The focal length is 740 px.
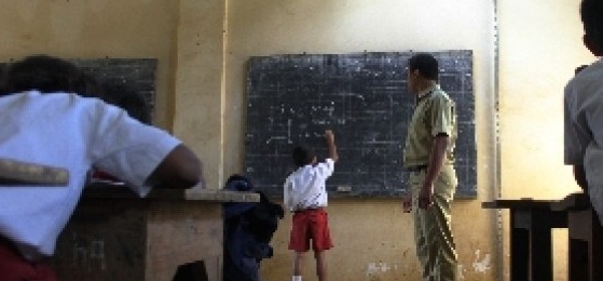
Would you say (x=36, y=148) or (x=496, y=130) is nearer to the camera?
(x=36, y=148)

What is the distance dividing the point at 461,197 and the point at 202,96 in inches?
94.7

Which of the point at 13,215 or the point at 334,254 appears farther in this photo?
the point at 334,254

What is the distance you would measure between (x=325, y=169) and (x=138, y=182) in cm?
437

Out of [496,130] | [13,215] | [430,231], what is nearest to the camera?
[13,215]

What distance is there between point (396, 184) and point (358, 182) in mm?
318

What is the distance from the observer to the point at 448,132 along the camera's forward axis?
13.0 feet

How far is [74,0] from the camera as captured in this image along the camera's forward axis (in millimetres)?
6958

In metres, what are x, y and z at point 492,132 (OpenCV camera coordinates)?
(1.60, -0.07, 6.11)

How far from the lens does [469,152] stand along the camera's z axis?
6079mm

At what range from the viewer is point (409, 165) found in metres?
4.21

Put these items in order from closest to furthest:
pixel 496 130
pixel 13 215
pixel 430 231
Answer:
pixel 13 215 → pixel 430 231 → pixel 496 130

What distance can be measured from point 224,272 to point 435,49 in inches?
172

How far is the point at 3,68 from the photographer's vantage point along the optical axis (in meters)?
1.66

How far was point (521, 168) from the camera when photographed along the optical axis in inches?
238

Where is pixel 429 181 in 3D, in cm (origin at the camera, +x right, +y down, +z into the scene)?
(68, 22, 389)

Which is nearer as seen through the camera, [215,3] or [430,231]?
[430,231]

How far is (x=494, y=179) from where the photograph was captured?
607 cm

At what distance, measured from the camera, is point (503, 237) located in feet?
19.6

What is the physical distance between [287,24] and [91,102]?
5225 mm

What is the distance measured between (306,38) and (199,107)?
1131 millimetres

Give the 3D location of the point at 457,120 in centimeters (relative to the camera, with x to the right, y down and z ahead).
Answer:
(132, -17, 613)

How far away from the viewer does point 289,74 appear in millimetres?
6433
